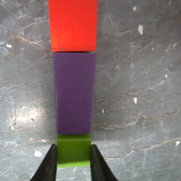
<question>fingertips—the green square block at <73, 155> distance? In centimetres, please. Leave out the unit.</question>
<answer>1</answer>
